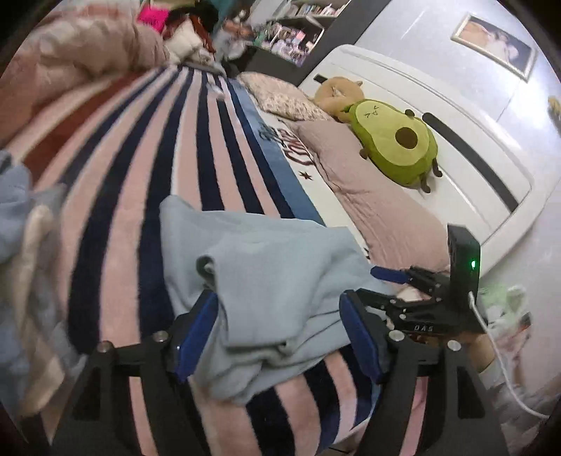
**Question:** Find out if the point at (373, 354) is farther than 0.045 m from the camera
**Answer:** Yes

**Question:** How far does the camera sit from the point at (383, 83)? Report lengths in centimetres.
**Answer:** Roughly 77.7 cm.

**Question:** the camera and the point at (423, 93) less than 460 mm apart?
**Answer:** No

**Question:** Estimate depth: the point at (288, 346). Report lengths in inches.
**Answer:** Roughly 5.8 in.

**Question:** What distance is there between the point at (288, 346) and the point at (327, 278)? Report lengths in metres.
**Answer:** About 0.098 m.

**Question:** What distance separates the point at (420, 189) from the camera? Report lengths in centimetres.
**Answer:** The camera is 62.8 cm from the point at (420, 189).

